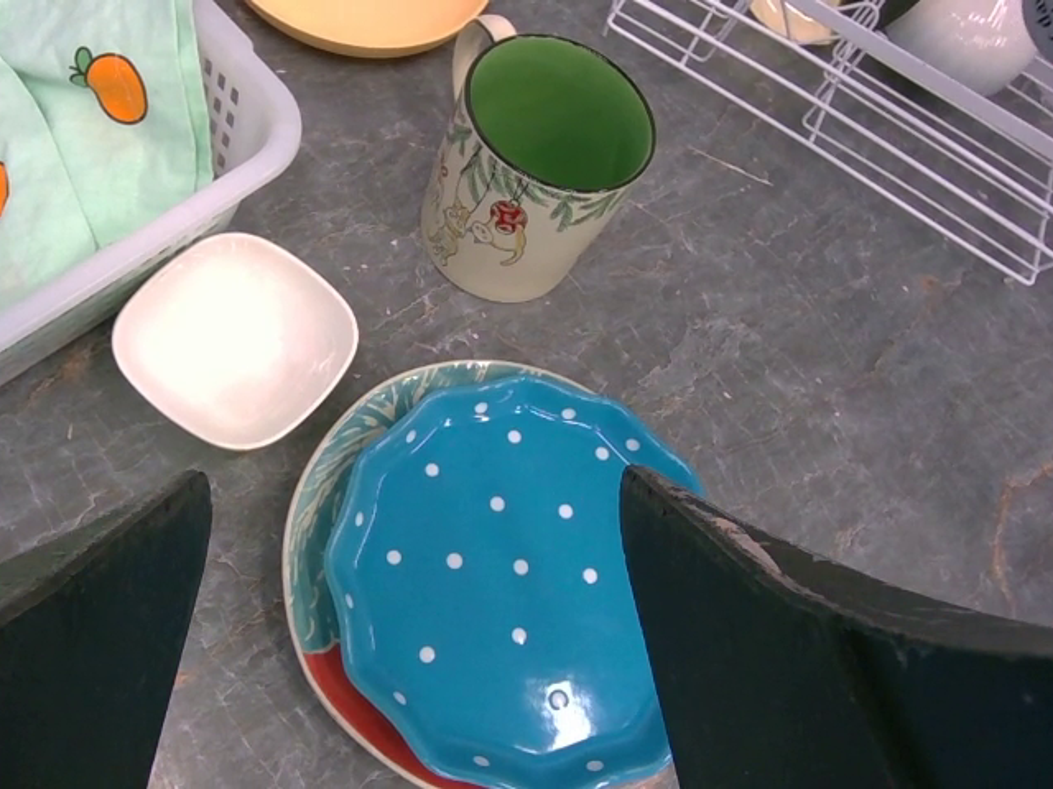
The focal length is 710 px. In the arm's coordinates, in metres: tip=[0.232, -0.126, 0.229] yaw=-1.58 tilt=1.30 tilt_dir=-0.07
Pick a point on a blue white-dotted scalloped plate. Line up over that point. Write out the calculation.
Blue white-dotted scalloped plate: pixel (494, 650)
Where the gripper would land: (334, 599)
Gap right in the image ≈ 0.076 m
Gap up in the image ≈ -0.020 m
Image right, in the arm's axes = (cos(yaw), sin(yaw)) = (cos(-1.58), sin(-1.58)) = (-0.009, -1.000)
Image up, in the arm's axes = (-sin(yaw), cos(yaw)) = (1.000, -0.009)
Move = gap right × image right + gap up × image up = 0.076 × (-0.009, -1.000) + (-0.020) × (1.000, -0.009) = (-0.021, -0.076) m
New position = tip + move = (0.232, -0.126) + (-0.021, -0.076) = (0.211, -0.202) m
Distance to move = √((-0.021)² + (-0.076)²) = 0.079 m
Lined up before the move (within 0.02 m)? 0.079 ≥ 0.02, so no
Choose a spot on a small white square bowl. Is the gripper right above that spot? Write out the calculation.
Small white square bowl: pixel (237, 324)
Where the gripper would land: (334, 599)
Gap right in the image ≈ -0.053 m
Gap up in the image ≈ 0.139 m
Image right, in the arm's axes = (cos(yaw), sin(yaw)) = (cos(-1.58), sin(-1.58)) = (-0.009, -1.000)
Image up, in the arm's axes = (-sin(yaw), cos(yaw)) = (1.000, -0.009)
Move = gap right × image right + gap up × image up = -0.053 × (-0.009, -1.000) + 0.139 × (1.000, -0.009) = (0.139, 0.052) m
New position = tip + move = (0.232, -0.126) + (0.139, 0.052) = (0.371, -0.074) m
Distance to move = √(0.139² + 0.052²) = 0.148 m
Lined up (within 0.02 m)? 0.148 ≥ 0.02, so no
